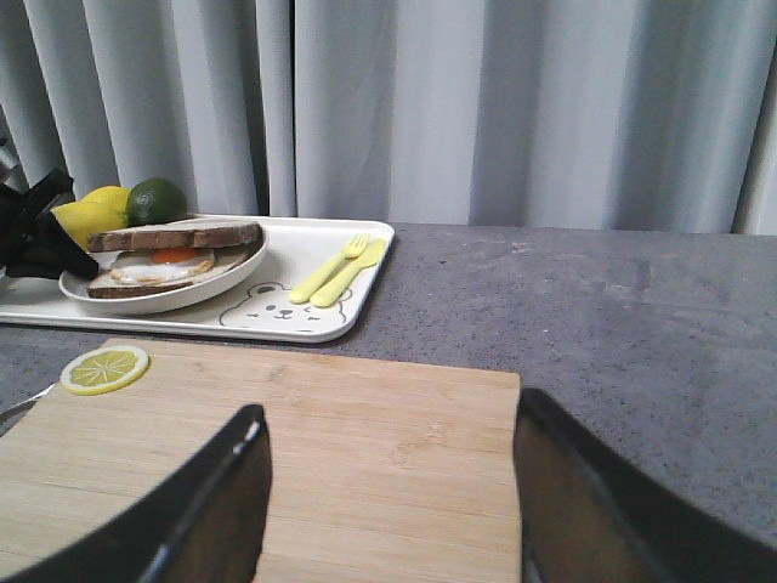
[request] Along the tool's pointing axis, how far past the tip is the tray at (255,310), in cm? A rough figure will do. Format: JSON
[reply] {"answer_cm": 41}
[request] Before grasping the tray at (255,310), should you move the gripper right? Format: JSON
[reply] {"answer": false}
